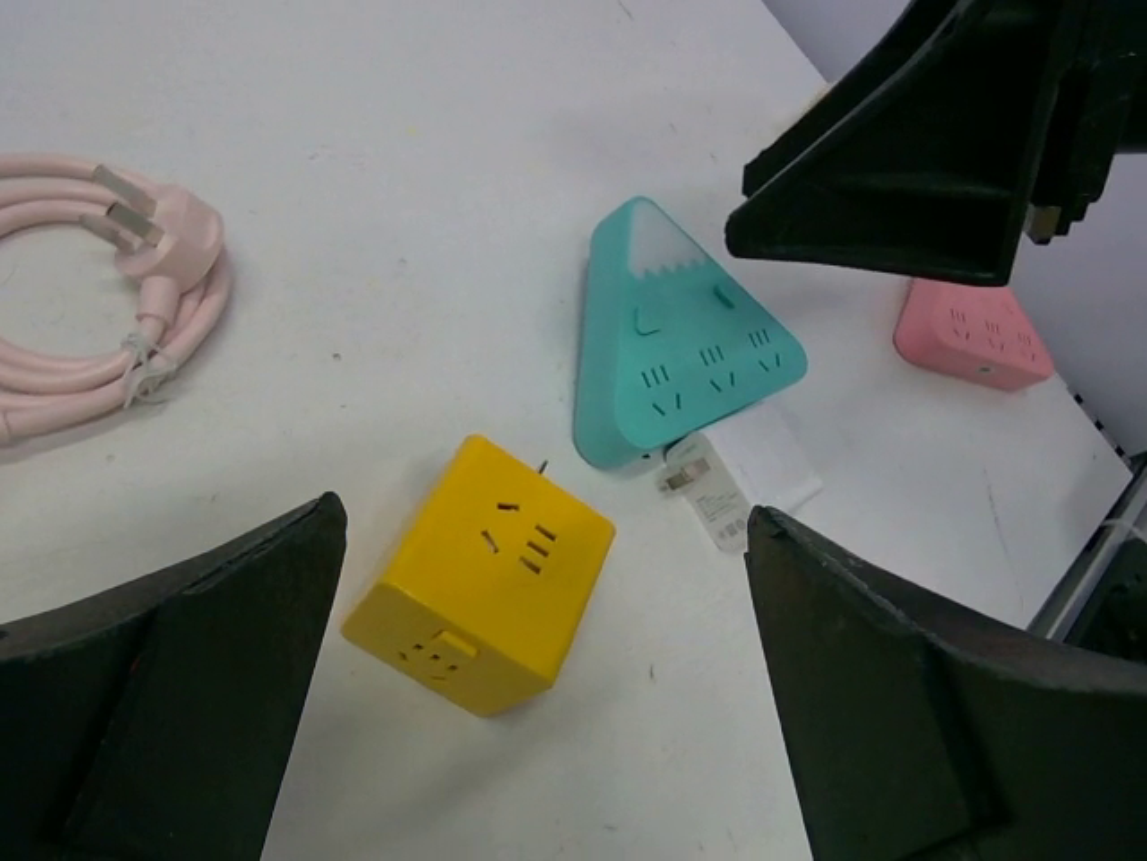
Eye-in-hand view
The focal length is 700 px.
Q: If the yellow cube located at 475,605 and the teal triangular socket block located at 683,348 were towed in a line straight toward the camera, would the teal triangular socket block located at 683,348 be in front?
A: no
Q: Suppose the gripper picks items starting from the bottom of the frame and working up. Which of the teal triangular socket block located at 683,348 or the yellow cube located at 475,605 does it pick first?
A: the yellow cube
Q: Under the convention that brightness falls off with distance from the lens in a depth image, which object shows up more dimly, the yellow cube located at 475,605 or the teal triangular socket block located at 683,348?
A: the teal triangular socket block
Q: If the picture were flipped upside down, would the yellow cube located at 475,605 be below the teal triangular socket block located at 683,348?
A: no
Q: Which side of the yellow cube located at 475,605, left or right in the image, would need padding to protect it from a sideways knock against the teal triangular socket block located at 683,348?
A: right
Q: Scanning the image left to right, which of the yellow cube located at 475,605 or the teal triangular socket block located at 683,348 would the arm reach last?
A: the teal triangular socket block
